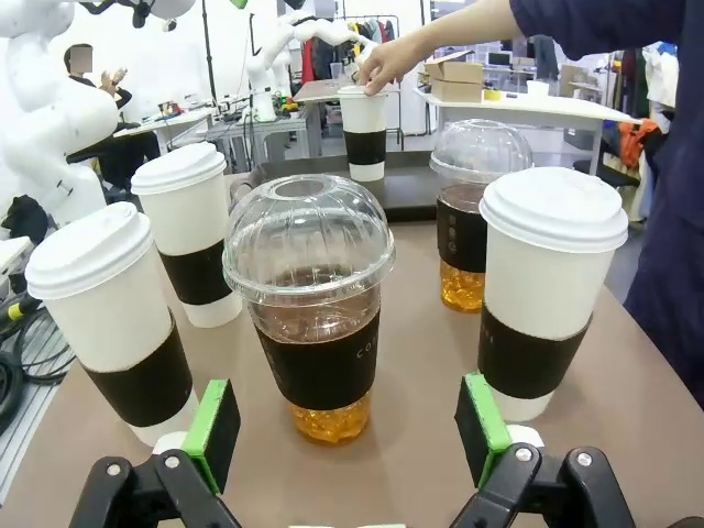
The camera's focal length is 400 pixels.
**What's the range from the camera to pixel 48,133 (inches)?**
From the viewpoint of this photo, pixel 48,133 is 20.7 in away.

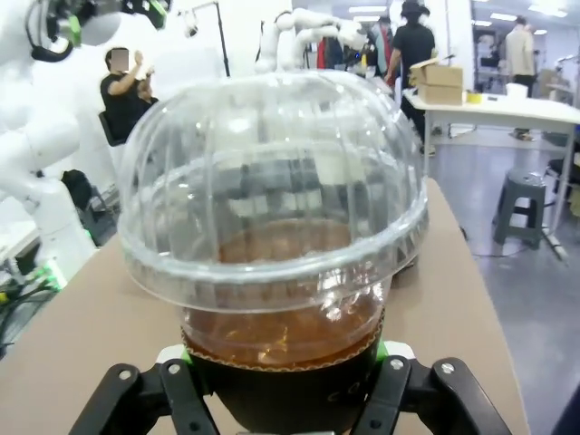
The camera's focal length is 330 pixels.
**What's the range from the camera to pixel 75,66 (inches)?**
From the viewpoint of this photo, pixel 75,66 is 93.4 in away.

